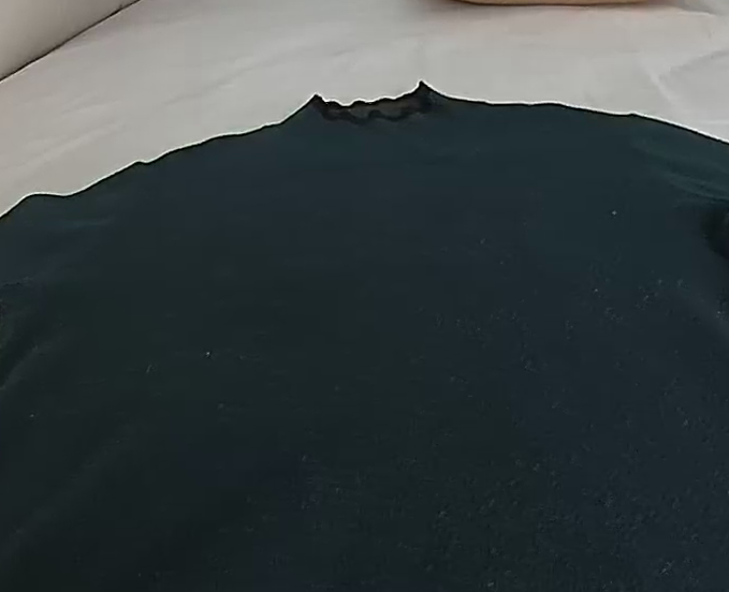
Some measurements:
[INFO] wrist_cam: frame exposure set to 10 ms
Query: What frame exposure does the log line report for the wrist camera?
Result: 10 ms
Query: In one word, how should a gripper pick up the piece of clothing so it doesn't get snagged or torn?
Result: Gently
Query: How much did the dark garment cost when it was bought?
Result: The photo doesn't show what the garment cost, so I can't tell.
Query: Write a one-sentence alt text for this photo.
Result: A dark top lies spread out on a pale sheet, with the edge of a tan object just visible at the top.
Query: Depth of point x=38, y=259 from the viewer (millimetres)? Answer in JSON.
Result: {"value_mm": 384}
